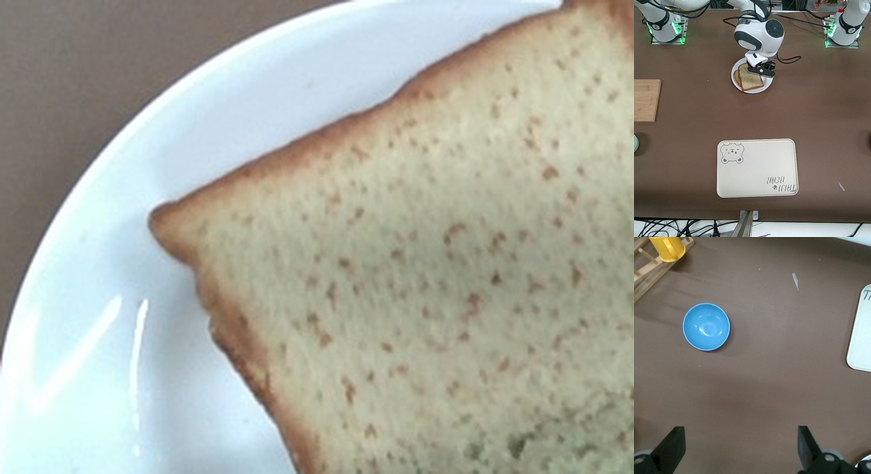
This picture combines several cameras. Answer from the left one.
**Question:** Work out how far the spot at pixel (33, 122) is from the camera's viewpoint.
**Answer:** About 9.2 inches

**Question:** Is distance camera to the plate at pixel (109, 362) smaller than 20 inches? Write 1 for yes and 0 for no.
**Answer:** 1

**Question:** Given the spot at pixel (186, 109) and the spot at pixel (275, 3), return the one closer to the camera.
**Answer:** The spot at pixel (186, 109)

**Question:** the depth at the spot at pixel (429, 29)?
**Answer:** About 8.0 inches

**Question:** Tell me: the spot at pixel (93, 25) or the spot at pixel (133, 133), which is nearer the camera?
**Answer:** The spot at pixel (133, 133)

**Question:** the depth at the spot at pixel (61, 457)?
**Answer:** About 8.5 inches

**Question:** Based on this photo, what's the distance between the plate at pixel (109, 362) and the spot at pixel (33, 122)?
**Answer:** About 2.7 inches

